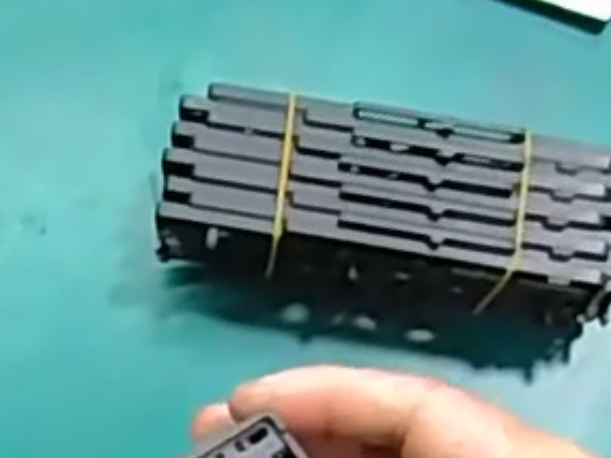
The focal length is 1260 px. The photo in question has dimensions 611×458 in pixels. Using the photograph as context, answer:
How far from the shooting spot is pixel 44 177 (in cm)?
38.6

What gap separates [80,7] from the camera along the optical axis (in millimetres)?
410

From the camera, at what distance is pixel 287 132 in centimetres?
34.7

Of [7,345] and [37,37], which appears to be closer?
[7,345]

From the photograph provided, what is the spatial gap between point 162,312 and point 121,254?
0.02 m

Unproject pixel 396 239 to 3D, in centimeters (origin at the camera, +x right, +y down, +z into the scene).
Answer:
(2.4, 0.3, 33.5)

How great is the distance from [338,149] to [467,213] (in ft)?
0.13

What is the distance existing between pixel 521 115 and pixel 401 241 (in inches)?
3.59

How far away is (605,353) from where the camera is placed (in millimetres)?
374

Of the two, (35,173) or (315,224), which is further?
(35,173)

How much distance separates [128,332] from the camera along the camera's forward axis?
365mm

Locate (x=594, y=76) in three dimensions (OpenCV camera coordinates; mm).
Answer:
(92, -48, 406)

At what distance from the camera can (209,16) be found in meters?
0.41

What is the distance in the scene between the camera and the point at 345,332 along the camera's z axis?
37.4cm

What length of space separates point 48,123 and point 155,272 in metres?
0.06

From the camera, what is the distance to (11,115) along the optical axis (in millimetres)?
393

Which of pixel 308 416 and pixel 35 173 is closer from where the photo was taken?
pixel 308 416

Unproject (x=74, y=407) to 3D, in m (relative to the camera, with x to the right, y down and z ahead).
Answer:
(-0.065, 0.051, 0.352)

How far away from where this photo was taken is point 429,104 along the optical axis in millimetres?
407

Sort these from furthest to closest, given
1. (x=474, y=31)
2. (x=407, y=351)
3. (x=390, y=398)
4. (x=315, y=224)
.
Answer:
(x=474, y=31), (x=407, y=351), (x=315, y=224), (x=390, y=398)

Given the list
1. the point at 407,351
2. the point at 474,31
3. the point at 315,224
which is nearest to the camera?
the point at 315,224

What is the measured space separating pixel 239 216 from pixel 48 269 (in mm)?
70
